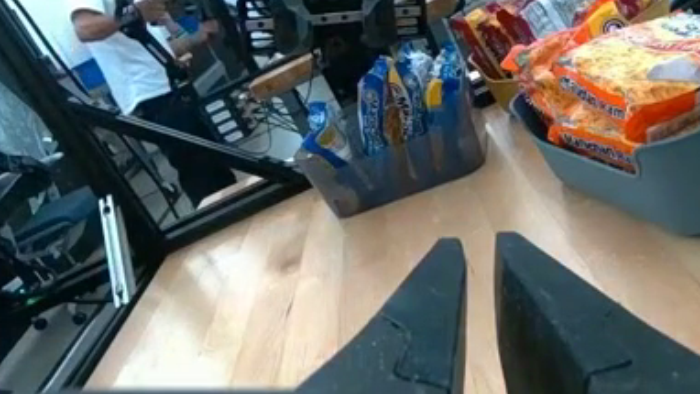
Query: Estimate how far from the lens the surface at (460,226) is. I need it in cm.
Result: around 51.8cm
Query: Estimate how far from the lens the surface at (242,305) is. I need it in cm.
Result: around 59.7cm
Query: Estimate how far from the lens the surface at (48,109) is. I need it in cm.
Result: around 78.3cm
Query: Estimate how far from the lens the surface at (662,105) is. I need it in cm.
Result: around 31.7cm
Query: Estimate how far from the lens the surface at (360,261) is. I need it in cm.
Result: around 55.6cm
